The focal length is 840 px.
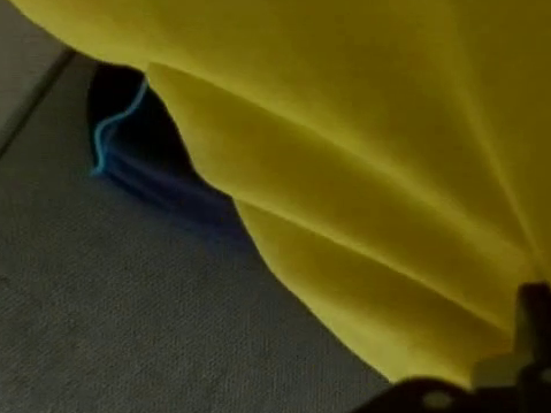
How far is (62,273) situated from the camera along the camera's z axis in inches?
23.28

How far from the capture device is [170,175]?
0.547 metres

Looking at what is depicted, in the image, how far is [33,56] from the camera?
1.259 meters

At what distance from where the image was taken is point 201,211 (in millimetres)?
569

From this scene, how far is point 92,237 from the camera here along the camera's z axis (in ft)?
1.955

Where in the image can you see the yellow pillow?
(476, 44)

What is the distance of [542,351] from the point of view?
13.5 centimetres

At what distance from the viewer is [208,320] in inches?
23.43

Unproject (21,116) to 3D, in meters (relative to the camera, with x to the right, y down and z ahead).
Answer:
(-0.182, -0.065, 0.659)

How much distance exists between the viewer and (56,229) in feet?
1.959
